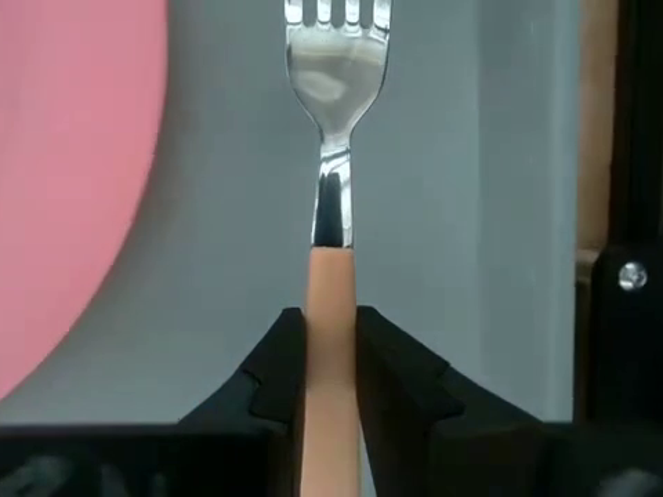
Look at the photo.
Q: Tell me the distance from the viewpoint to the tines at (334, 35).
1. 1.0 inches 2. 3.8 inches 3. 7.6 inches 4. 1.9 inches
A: 2.
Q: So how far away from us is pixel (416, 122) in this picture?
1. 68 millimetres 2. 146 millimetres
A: 2.
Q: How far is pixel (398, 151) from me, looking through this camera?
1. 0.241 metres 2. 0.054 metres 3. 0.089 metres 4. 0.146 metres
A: 4.
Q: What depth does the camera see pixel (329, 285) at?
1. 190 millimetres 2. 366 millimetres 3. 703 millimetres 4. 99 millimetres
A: 4.
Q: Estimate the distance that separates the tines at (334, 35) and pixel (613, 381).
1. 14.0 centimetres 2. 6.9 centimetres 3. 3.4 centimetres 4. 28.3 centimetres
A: 1.
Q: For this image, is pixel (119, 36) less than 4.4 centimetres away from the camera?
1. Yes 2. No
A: 2.
